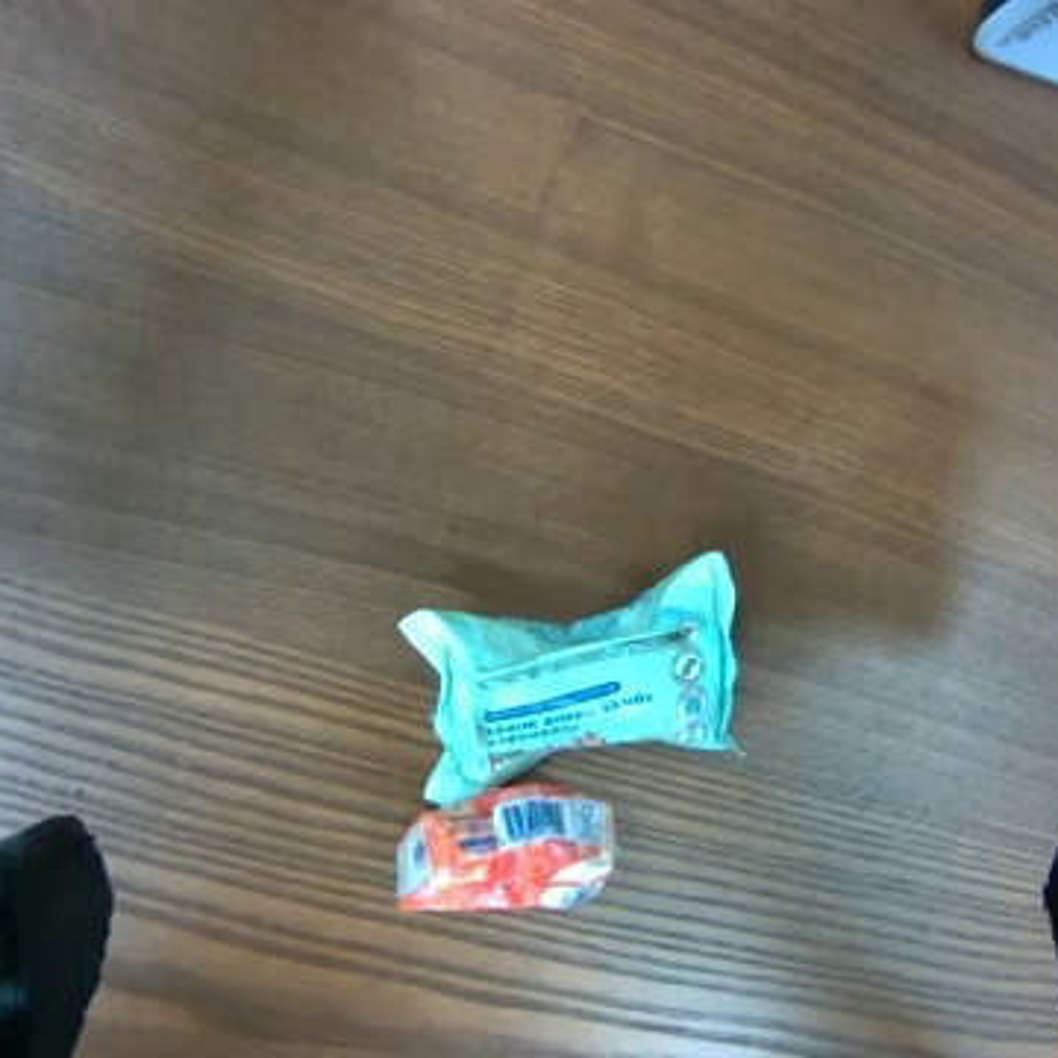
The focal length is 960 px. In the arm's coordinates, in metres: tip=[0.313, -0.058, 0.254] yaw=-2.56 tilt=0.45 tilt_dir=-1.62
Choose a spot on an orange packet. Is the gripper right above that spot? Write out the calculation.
Orange packet: pixel (506, 853)
Spot straight below the gripper: (384, 553)
Gap right in the picture ≈ 0.037 m
Gap up in the picture ≈ -0.100 m
Picture right, in the arm's axes = (cos(yaw), sin(yaw)) = (cos(-2.56), sin(-2.56)) = (-0.836, -0.549)
Picture up, in the arm's axes = (-sin(yaw), cos(yaw)) = (0.549, -0.836)
Move = gap right × picture right + gap up × picture up = 0.037 × (-0.836, -0.549) + (-0.100) × (0.549, -0.836) = (-0.086, 0.063) m
Target = tip + move = (0.313, -0.058) + (-0.086, 0.063) = (0.227, 0.005) m
Length of the move = √((-0.086)² + 0.063²) = 0.107 m
Lined up (within 0.02 m)? 0.107 ≥ 0.02, so no
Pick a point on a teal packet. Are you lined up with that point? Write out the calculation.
Teal packet: pixel (583, 683)
Spot straight below the gripper: (384, 553)
Gap right in the picture ≈ 0.064 m
Gap up in the picture ≈ -0.042 m
Picture right, in the arm's axes = (cos(yaw), sin(yaw)) = (cos(-2.56), sin(-2.56)) = (-0.836, -0.549)
Picture up, in the arm's axes = (-sin(yaw), cos(yaw)) = (0.549, -0.836)
Move = gap right × picture right + gap up × picture up = 0.064 × (-0.836, -0.549) + (-0.042) × (0.549, -0.836) = (-0.077, 0.000) m
Target = tip + move = (0.313, -0.058) + (-0.077, 0.000) = (0.236, -0.058) m
Length of the move = √((-0.077)² + 0.000²) = 0.077 m
Lined up (within 0.02 m)? 0.077 ≥ 0.02, so no
